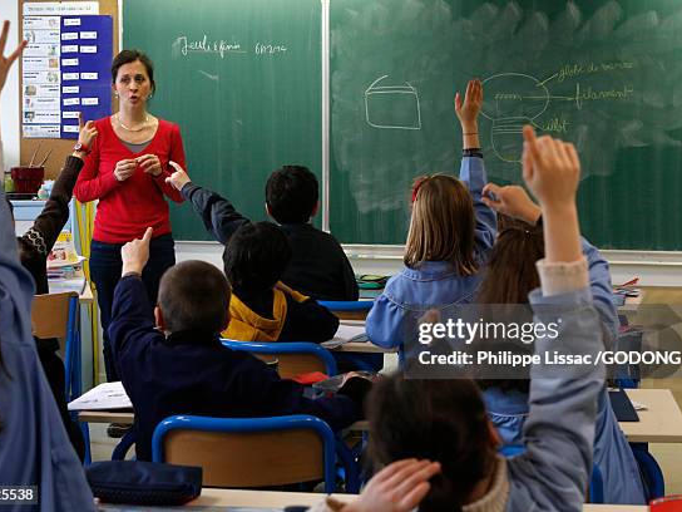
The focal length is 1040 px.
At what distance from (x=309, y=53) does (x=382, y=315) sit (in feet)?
9.74

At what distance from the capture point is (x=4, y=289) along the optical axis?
4.99 feet

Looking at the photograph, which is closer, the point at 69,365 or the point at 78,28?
the point at 69,365

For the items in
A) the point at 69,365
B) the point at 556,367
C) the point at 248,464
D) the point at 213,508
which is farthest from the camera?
the point at 69,365

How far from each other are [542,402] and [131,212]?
3.59 metres

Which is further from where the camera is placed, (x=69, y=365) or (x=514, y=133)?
(x=514, y=133)

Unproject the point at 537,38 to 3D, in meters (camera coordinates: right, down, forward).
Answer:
(1.07, -1.18, 5.67)

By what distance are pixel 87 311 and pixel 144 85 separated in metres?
1.52

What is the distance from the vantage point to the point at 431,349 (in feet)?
9.06

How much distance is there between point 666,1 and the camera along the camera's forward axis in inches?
217

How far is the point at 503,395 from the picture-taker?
2.51 metres

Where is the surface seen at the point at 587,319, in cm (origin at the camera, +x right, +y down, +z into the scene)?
(33, 9, 141)

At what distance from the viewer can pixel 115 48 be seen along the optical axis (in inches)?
248

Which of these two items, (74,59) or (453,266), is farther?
(74,59)

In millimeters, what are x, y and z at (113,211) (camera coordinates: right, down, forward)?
(-1053, -206, 4818)

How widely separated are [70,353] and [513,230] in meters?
2.55

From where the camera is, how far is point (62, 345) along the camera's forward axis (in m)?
4.95

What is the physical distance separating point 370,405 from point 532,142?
40 centimetres

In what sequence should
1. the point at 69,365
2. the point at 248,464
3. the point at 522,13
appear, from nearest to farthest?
the point at 248,464 < the point at 69,365 < the point at 522,13

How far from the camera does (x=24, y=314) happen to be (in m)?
1.54

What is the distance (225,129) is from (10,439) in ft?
15.4

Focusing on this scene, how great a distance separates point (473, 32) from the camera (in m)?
5.74

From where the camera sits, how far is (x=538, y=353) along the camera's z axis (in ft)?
4.81
